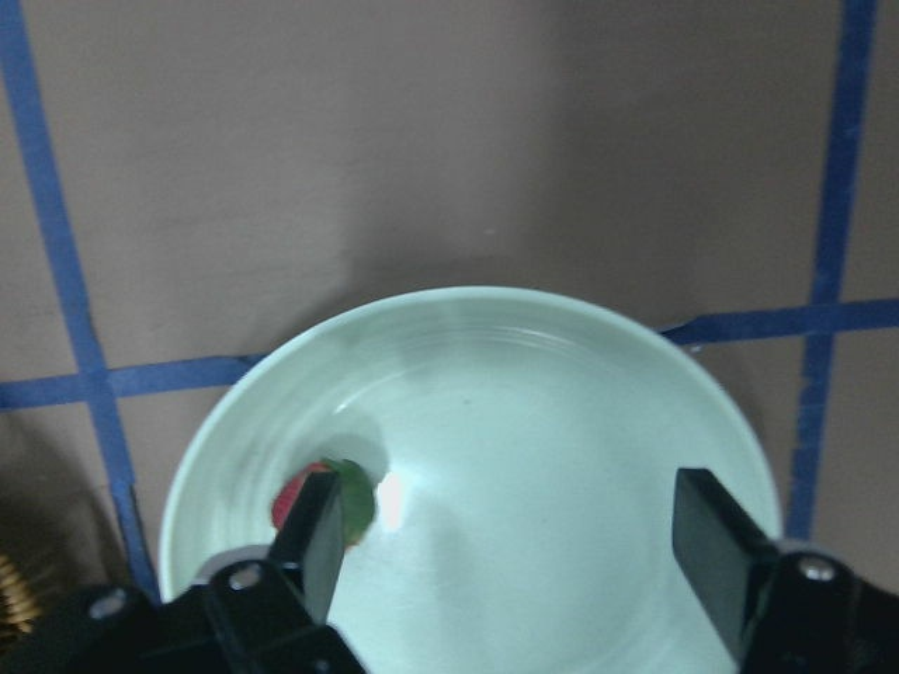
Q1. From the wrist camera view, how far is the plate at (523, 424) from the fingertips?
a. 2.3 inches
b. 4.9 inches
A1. a.

